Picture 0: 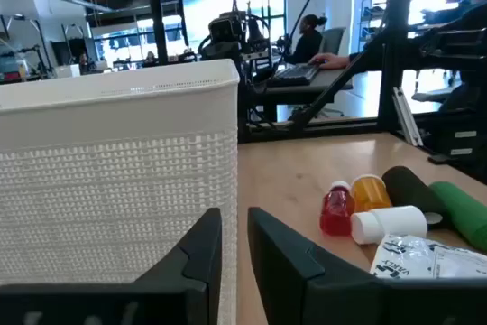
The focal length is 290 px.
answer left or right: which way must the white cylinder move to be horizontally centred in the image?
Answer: Left.
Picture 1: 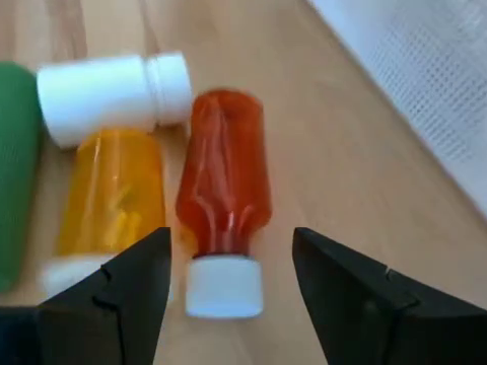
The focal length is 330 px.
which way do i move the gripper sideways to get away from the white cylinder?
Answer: Right.
